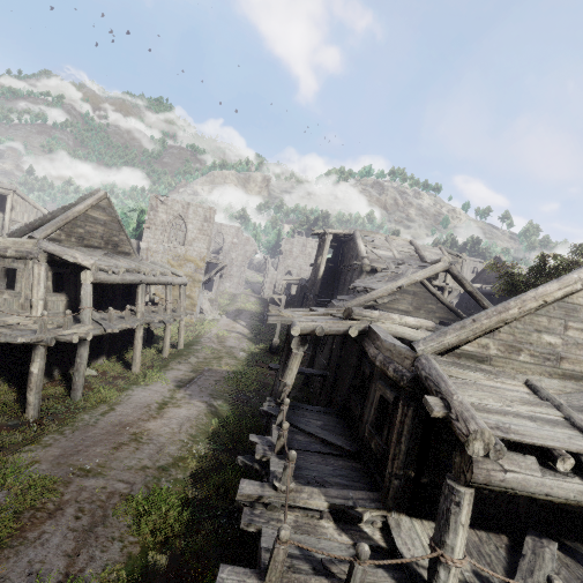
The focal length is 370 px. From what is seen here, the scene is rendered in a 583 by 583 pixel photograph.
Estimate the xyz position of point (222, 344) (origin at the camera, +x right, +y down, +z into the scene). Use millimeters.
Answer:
(-5486, 4230, 29311)

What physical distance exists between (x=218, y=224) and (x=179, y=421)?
48503mm

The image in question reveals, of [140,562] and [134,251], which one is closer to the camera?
[140,562]

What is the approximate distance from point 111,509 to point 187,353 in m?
16.5

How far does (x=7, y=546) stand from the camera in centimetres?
699

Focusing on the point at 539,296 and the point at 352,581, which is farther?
the point at 539,296

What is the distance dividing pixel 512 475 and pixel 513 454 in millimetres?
373

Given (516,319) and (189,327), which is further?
(189,327)

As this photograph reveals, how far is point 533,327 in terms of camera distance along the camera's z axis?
25.7 ft

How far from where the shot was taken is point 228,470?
34.2 ft

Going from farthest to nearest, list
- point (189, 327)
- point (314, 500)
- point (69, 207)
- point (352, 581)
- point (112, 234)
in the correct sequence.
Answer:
point (189, 327)
point (112, 234)
point (69, 207)
point (314, 500)
point (352, 581)

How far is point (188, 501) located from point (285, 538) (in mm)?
5433

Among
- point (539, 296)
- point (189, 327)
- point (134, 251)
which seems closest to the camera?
point (539, 296)

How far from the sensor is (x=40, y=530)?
7.53 metres

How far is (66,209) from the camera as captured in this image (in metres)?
18.4

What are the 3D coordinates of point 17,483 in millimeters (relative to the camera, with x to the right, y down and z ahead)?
(-6247, 4382, 8453)

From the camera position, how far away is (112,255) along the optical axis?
19.4 m

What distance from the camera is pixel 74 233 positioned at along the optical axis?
1733cm

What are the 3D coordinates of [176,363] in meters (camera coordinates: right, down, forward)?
(-6.88, 4.28, 22.05)

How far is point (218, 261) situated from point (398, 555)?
3222 centimetres

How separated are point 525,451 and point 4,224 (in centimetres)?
4113

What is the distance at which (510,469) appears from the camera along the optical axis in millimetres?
5344

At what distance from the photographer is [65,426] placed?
12135 mm
